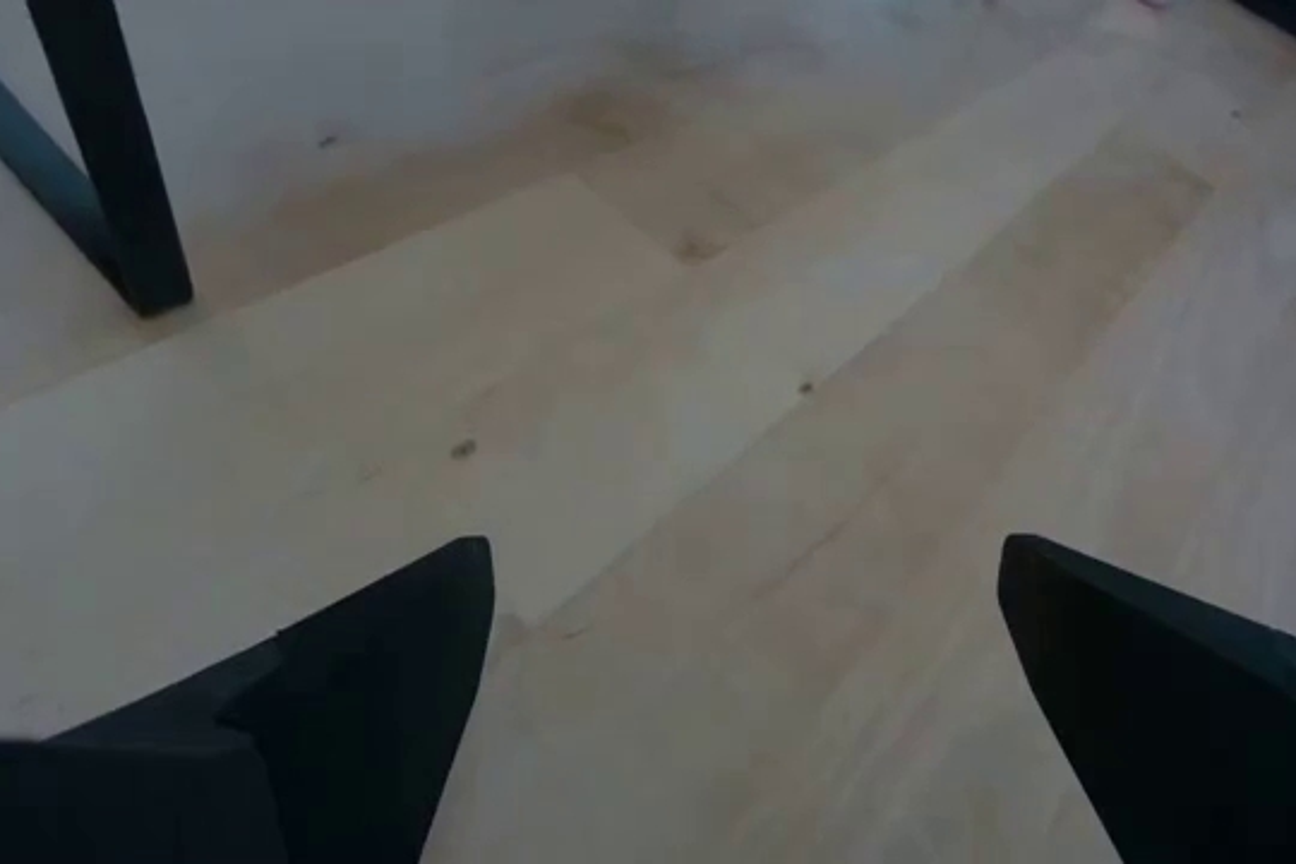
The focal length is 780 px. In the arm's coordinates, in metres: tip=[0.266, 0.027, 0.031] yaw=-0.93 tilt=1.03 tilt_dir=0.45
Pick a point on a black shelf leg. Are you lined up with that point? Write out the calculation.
Black shelf leg: pixel (121, 166)
Where the gripper would land, going straight down: (666, 677)
Offset right in the image ≈ -0.108 m
Offset up in the image ≈ 0.067 m
Image right, in the arm's axes = (cos(yaw), sin(yaw)) = (cos(-0.93), sin(-0.93)) = (0.598, -0.802)
Image up, in the arm's axes = (-sin(yaw), cos(yaw)) = (0.802, 0.598)
Move = offset right × image right + offset up × image up = -0.108 × (0.598, -0.802) + 0.067 × (0.802, 0.598) = (-0.011, 0.127) m
Target = tip + move = (0.266, 0.027) + (-0.011, 0.127) = (0.255, 0.154) m
Distance to move = √((-0.011)² + 0.127²) = 0.127 m
Lined up (within 0.02 m)? 0.127 ≥ 0.02, so no
